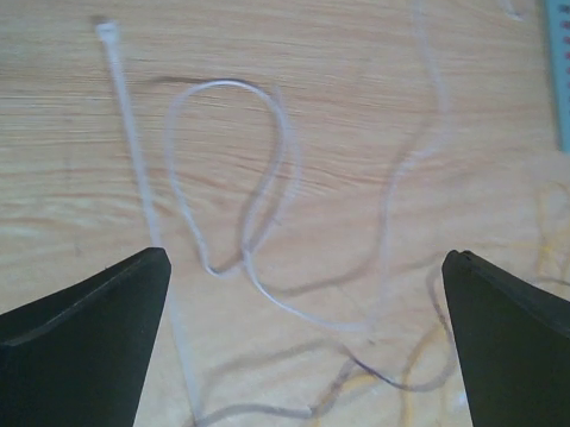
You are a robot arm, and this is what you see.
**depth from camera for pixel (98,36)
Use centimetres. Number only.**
21.6

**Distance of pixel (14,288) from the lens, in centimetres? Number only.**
20.7

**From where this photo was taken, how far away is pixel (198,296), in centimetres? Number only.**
25.8

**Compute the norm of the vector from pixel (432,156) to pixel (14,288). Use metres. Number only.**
0.293

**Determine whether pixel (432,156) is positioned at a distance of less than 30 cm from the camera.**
No

